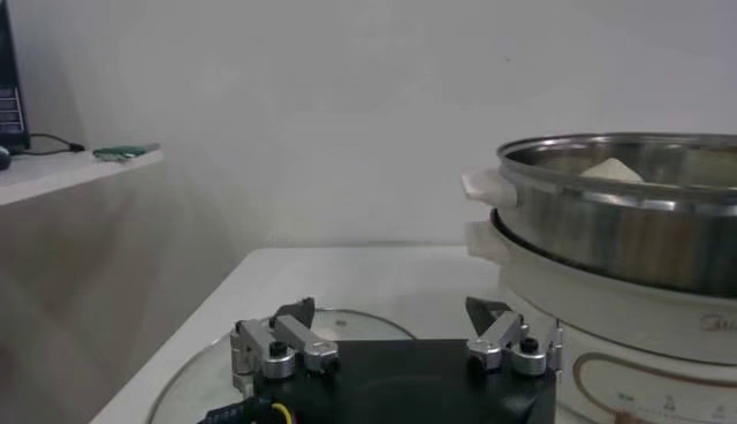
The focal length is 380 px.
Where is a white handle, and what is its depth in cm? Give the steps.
Position in the image: (487, 187)
Opposite edges: (464, 191), (513, 187)
Span in the image = √((513 − 464)² + (191 − 187)²) = 49 px
Physical span ≈ 4.4 cm
Distance = focal length × physical span ÷ span in the image = 380 × 4.4 ÷ 49 = 34.1 cm
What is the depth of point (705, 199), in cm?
23.2
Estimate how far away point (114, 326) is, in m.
0.854
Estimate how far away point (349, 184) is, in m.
0.703
